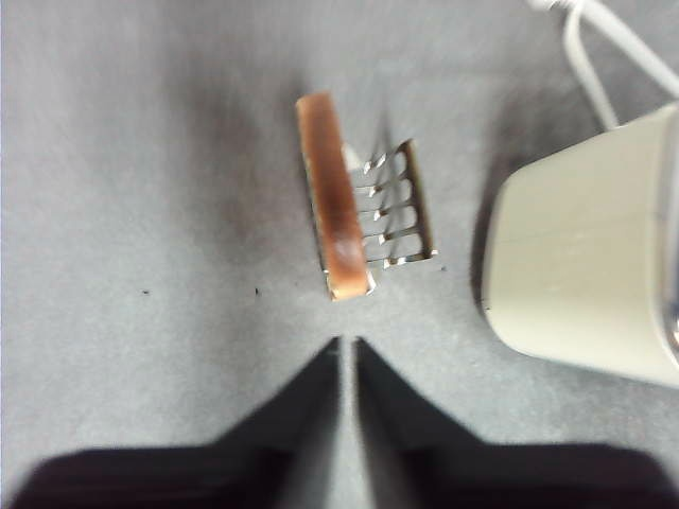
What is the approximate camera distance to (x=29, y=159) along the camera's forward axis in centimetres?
31.5

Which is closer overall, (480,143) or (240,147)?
(240,147)

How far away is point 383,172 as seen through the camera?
1.235 ft

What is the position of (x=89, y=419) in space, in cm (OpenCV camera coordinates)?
(-16.6, 10.6, 31.2)

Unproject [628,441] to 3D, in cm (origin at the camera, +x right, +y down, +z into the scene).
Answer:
(23.9, 15.9, 41.2)

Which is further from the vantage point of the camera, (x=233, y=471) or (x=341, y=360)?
(x=341, y=360)

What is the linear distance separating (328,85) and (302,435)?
0.331m

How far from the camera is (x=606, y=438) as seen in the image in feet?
1.336

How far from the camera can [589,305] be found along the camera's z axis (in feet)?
0.868

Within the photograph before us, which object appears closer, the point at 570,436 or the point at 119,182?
the point at 119,182

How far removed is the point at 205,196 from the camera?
0.341 metres

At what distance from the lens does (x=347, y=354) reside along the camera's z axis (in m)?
0.129

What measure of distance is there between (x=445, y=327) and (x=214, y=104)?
0.241 m

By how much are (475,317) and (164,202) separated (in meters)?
0.250

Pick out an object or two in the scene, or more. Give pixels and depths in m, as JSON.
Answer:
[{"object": "rack", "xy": [398, 206], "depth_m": 0.378}, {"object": "grey tabletop", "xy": [158, 160], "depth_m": 0.335}]

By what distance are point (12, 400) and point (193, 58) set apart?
25.6 cm

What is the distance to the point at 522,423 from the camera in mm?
389

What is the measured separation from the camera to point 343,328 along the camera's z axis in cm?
35.8
